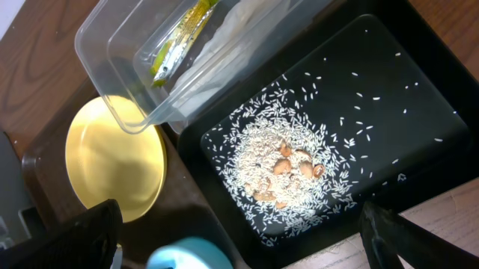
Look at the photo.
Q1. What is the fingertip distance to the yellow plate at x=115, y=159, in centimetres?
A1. 33.1 centimetres

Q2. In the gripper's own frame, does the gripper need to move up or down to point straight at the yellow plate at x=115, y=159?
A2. down

